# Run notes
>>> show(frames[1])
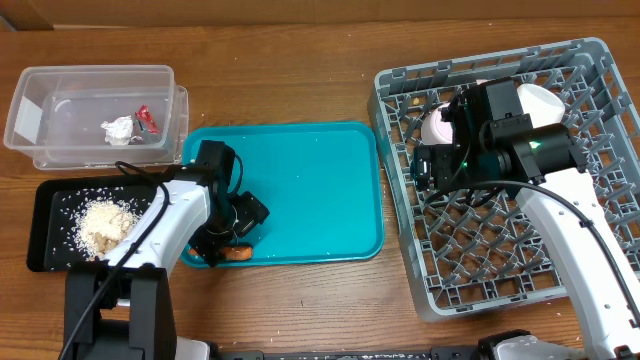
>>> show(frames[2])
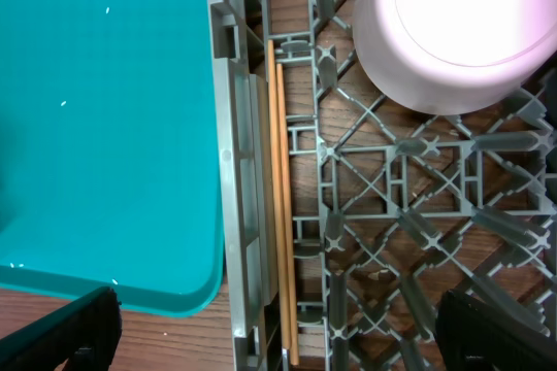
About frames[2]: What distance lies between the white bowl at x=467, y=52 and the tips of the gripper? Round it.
15 centimetres
